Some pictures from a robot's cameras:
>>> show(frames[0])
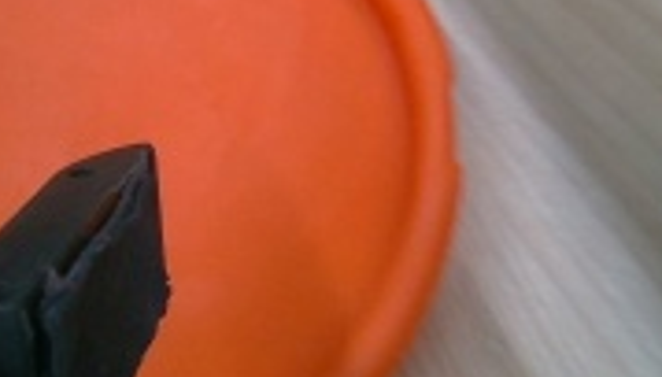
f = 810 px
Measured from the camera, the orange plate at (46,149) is 165 millimetres away.
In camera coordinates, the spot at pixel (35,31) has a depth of 176 millimetres.
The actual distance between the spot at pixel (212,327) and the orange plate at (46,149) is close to 52 millimetres.
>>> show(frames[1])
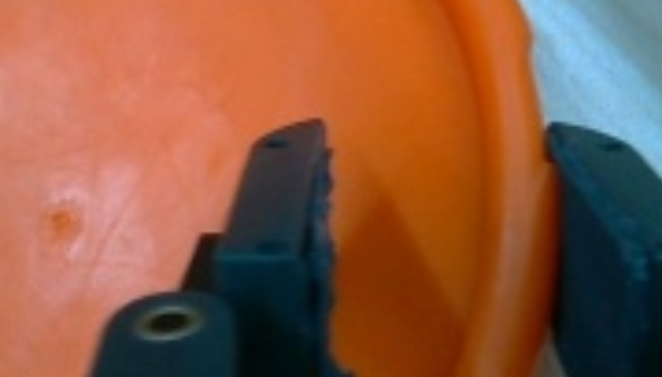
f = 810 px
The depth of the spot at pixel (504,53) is 97 millimetres.
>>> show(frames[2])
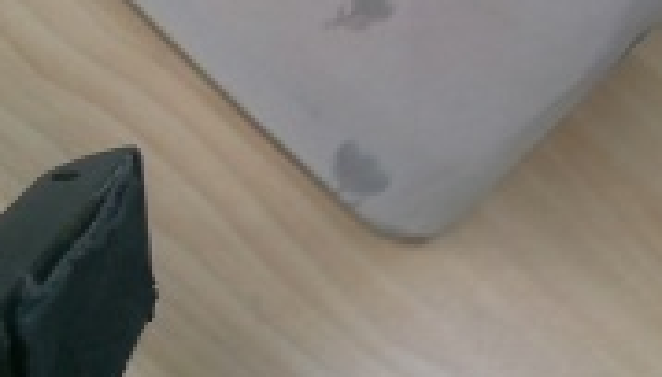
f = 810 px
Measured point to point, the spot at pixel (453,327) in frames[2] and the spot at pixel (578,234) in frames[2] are 63 millimetres apart.
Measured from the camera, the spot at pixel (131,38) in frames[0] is 173 millimetres away.
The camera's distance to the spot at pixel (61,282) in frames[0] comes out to 71 millimetres.
